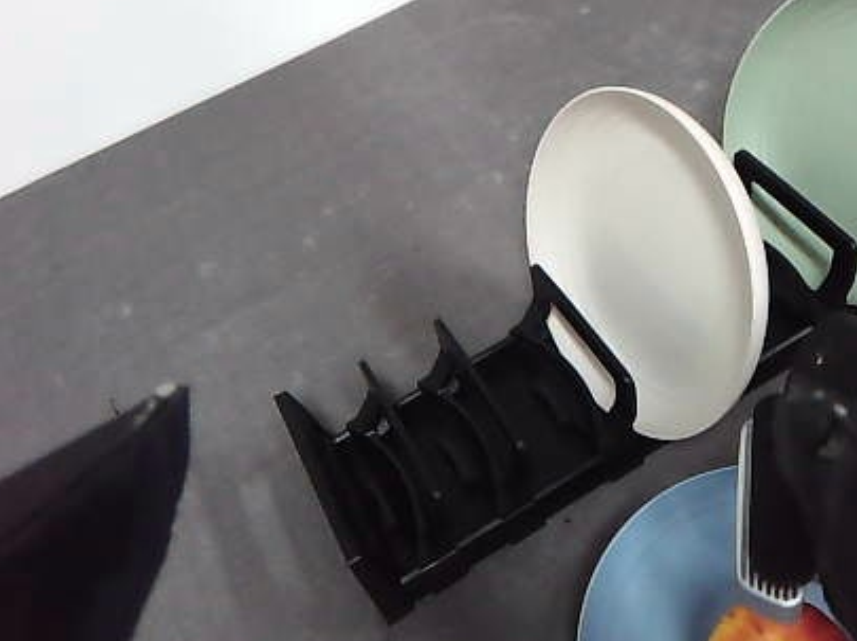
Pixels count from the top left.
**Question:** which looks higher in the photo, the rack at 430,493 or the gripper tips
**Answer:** The gripper tips

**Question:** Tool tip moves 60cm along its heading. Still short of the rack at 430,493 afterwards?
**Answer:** Nope

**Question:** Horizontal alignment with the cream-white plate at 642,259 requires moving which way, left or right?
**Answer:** right

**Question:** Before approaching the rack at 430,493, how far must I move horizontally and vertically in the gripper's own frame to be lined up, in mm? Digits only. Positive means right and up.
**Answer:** (-33, -268)

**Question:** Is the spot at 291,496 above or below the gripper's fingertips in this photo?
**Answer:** Below

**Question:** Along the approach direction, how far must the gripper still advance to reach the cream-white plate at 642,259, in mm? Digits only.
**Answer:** 400

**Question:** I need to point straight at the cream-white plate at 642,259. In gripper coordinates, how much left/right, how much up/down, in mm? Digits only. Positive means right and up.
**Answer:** (90, -146)

